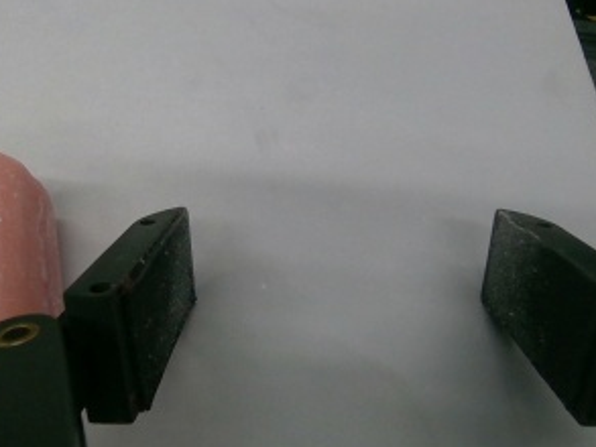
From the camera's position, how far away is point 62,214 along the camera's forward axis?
11.5cm

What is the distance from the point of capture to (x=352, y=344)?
10.1 cm

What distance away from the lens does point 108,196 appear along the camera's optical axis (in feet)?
0.387

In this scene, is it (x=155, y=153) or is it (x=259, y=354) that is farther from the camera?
(x=155, y=153)

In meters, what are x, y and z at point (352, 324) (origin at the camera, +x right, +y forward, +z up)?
(0.013, 0.103, -0.023)

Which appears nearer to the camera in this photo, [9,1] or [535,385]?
[535,385]

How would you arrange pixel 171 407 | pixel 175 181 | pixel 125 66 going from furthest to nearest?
pixel 125 66, pixel 175 181, pixel 171 407

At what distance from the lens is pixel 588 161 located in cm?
12.5

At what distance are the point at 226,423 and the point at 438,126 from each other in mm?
98

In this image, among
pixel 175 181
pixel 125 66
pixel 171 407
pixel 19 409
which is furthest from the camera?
pixel 125 66

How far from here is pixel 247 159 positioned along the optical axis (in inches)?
4.88

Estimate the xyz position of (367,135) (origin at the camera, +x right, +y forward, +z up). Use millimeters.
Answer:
(20, 128, 26)

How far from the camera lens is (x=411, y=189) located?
4.72 inches

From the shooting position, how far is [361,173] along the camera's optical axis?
0.400 ft

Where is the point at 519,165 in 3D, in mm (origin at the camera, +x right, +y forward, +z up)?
(63, 124, 16)

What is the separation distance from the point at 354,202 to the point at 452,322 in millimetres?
39

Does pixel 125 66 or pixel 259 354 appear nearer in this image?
pixel 259 354

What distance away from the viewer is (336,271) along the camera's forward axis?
0.109 m

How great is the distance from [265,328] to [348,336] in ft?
0.063

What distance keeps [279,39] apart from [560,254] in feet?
0.364

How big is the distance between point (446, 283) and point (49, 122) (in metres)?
0.119

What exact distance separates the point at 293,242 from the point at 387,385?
0.131 ft

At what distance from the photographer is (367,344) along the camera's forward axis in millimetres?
101
